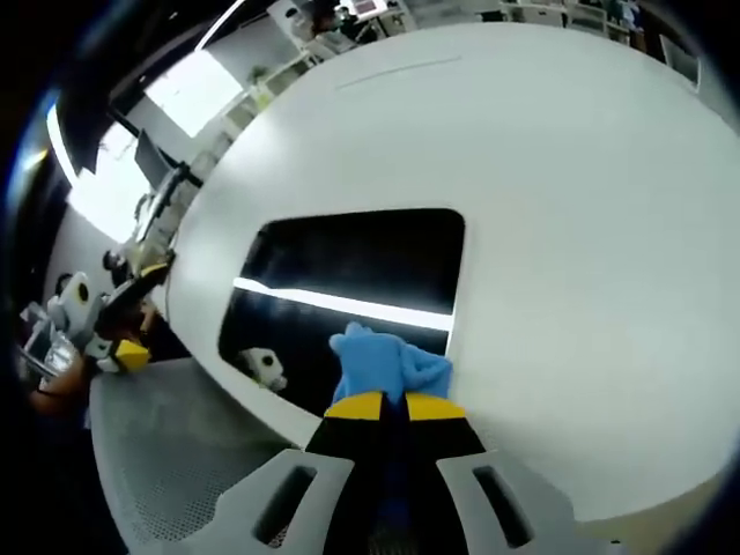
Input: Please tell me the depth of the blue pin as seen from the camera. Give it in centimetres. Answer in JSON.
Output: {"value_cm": null}
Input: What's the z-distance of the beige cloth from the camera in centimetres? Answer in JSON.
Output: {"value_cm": null}
Input: Say the depth of the point at (460, 383). Give it in centimetres. Answer in JSON.
Output: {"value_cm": 12.0}
